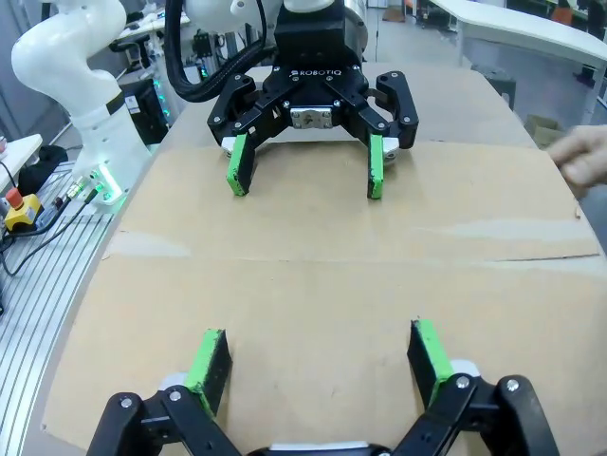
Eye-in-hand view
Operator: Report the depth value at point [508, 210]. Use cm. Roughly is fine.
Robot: 18
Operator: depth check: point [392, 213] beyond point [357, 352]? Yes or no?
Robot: Yes
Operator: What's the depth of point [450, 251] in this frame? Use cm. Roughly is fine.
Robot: 17
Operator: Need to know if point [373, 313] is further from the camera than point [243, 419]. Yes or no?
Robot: Yes
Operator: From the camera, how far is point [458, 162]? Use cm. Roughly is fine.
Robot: 22
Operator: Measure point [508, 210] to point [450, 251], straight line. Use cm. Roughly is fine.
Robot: 5
